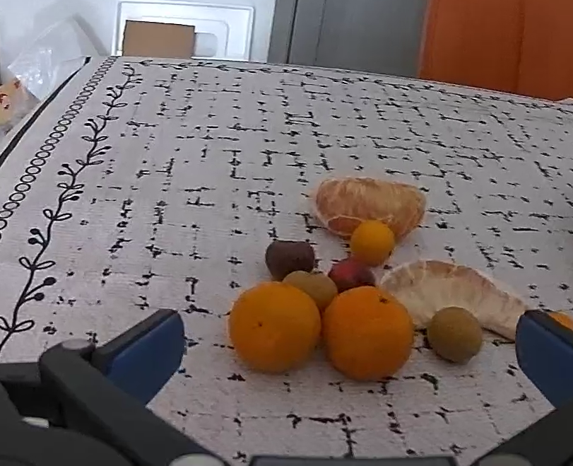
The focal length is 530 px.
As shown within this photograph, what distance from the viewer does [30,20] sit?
1.585 metres

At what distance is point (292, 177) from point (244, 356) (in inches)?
6.49

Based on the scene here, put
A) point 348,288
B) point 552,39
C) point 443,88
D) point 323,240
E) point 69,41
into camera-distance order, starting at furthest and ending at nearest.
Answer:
1. point 69,41
2. point 552,39
3. point 443,88
4. point 323,240
5. point 348,288

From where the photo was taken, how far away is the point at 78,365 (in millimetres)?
89

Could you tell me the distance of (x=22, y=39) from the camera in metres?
1.618

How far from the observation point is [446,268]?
0.271 metres

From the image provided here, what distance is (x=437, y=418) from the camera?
0.694ft

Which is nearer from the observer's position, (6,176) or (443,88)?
(6,176)

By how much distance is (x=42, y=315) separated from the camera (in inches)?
9.14

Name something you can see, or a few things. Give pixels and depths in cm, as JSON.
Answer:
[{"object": "dark brown fruit", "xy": [290, 257], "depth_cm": 26.9}, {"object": "tabletop", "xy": [188, 157], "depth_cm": 36.9}, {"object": "brown-green longan", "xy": [454, 334], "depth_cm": 23.3}, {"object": "peeled pomelo segment", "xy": [453, 295], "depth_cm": 26.1}, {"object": "orange chair", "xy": [523, 33], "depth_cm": 83.4}, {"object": "red fruit", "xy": [352, 274], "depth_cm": 25.8}]

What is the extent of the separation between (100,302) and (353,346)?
12.2cm

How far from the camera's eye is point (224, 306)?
10.07 inches

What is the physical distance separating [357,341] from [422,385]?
0.041 metres

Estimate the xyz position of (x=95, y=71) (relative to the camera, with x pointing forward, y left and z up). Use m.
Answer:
(0.485, 0.195, 0.156)

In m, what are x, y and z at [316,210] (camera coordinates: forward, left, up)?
(0.310, -0.018, 0.013)

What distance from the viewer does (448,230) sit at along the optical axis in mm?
334

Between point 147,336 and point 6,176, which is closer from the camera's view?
point 147,336

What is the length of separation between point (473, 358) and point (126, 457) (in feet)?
0.691
